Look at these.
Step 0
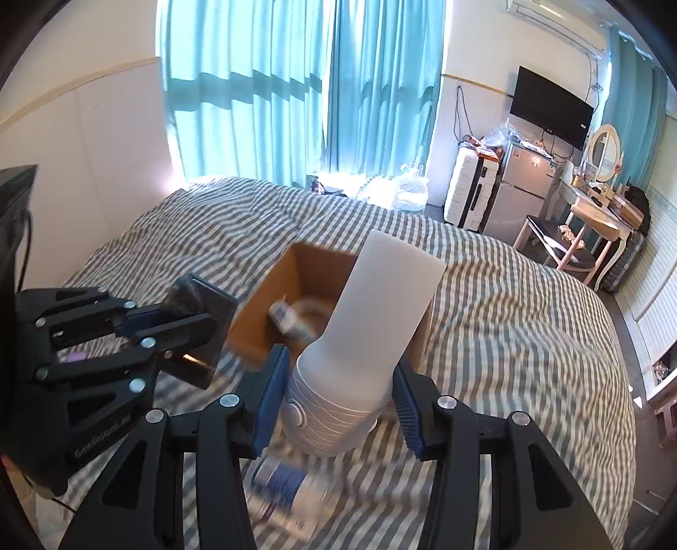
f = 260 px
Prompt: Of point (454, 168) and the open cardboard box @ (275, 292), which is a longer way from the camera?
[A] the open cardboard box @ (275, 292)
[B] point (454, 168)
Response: [B] point (454, 168)

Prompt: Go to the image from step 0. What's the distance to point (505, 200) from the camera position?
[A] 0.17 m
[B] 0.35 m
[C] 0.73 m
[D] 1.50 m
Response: [D] 1.50 m

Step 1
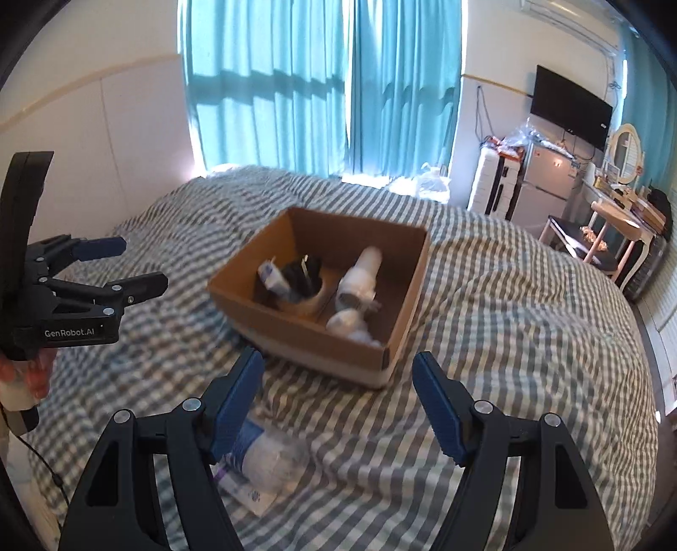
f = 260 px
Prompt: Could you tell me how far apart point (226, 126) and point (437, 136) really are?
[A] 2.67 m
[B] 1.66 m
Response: [B] 1.66 m

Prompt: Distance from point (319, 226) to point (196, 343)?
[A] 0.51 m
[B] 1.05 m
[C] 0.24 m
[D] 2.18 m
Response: [C] 0.24 m

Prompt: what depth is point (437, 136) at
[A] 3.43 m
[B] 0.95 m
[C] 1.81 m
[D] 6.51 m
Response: [C] 1.81 m

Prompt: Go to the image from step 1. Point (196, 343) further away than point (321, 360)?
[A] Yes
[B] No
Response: [A] Yes

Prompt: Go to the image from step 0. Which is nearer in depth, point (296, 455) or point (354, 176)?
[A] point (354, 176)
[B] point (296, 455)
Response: [B] point (296, 455)

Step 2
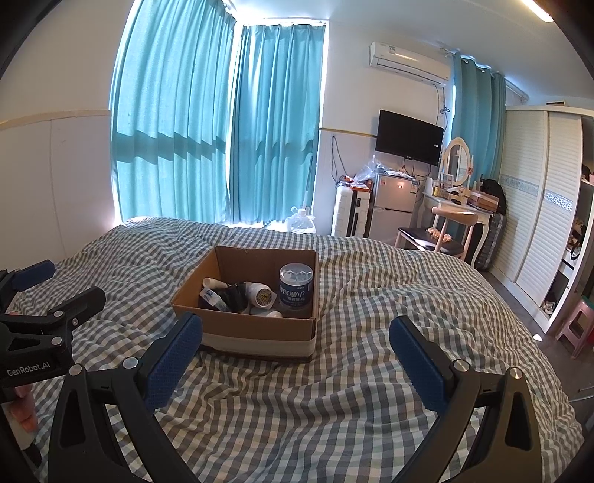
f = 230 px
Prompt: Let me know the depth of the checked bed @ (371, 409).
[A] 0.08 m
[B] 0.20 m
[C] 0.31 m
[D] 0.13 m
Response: [B] 0.20 m

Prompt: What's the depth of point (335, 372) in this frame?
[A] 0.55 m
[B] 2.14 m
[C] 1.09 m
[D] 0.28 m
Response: [D] 0.28 m

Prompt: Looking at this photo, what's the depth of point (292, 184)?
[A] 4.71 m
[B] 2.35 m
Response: [B] 2.35 m

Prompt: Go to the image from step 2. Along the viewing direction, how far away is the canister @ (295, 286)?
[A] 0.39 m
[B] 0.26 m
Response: [A] 0.39 m

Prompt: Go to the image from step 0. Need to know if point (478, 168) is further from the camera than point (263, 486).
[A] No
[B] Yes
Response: [B] Yes

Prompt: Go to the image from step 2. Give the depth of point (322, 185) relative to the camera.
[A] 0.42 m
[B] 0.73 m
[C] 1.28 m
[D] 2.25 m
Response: [D] 2.25 m

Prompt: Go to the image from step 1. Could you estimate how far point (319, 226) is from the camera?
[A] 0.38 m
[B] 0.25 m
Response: [A] 0.38 m

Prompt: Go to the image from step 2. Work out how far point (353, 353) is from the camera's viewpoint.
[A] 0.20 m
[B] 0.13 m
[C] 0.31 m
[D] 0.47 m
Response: [C] 0.31 m

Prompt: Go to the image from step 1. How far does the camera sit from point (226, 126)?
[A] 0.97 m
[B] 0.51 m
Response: [A] 0.97 m

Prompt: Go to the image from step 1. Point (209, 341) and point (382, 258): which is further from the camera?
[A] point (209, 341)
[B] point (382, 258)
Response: [B] point (382, 258)

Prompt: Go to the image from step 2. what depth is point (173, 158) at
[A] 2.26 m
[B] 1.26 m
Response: [B] 1.26 m

